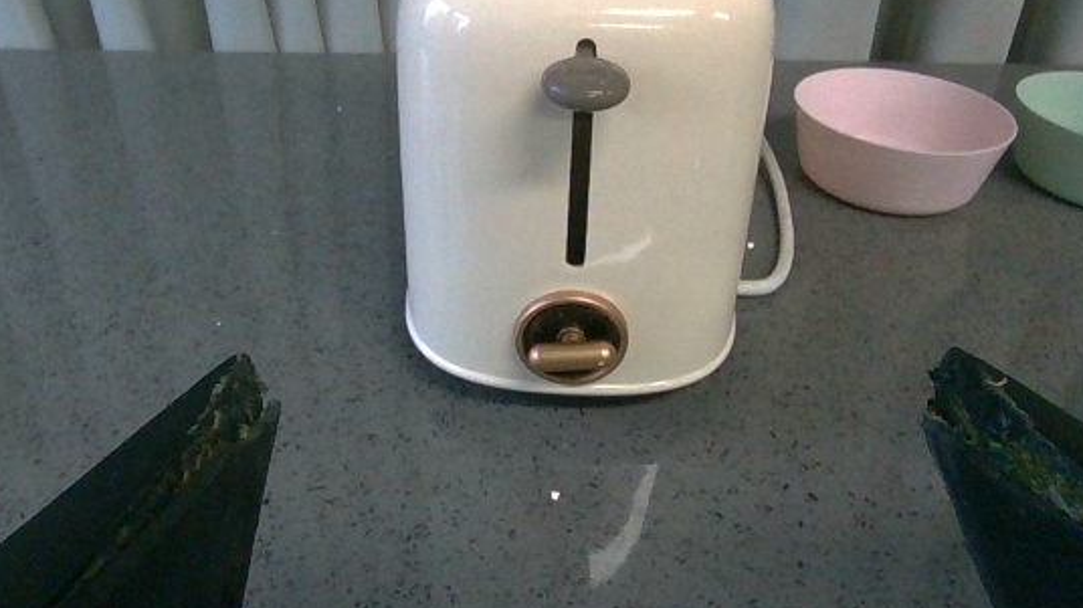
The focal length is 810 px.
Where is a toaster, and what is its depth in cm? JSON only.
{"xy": [584, 81], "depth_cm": 21.2}
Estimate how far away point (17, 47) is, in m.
0.67
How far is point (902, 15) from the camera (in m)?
0.66
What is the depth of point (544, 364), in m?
0.27
